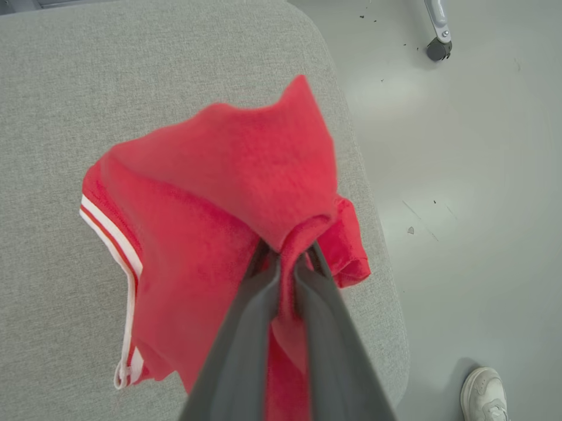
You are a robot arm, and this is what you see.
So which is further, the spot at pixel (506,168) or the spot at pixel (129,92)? the spot at pixel (506,168)
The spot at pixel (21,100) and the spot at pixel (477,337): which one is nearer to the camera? the spot at pixel (21,100)
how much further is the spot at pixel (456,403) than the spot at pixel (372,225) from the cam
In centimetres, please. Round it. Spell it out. thirty-eight centimetres
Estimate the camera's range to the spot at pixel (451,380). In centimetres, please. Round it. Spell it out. sixty-nine centimetres
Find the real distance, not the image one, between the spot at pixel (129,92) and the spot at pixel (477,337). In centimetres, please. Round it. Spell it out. eighty-nine centimetres
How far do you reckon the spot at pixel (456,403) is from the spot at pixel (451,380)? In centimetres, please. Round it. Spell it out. six centimetres
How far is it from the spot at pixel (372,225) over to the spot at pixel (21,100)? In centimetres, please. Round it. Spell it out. thirty-five centimetres
